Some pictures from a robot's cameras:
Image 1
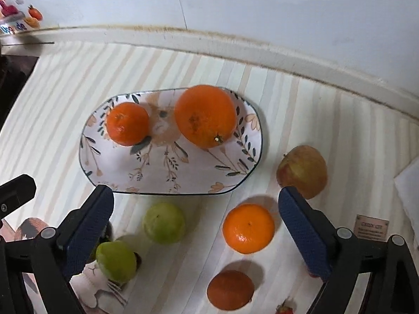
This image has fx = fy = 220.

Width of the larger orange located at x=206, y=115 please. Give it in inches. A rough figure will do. 3 inches
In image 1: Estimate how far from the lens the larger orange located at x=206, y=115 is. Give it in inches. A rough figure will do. 10 inches
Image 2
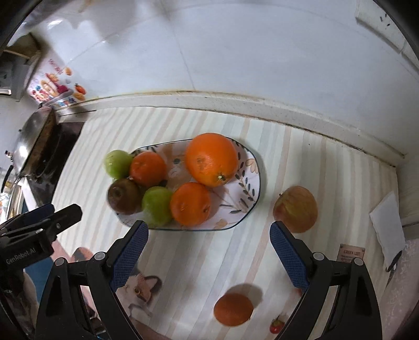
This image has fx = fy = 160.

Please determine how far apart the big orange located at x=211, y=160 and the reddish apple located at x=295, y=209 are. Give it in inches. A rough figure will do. 5 inches
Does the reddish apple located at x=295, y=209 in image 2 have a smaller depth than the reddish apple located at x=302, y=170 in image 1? yes
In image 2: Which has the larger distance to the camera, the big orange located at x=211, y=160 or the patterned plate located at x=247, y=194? the patterned plate
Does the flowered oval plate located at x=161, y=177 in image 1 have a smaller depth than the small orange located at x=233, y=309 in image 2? no
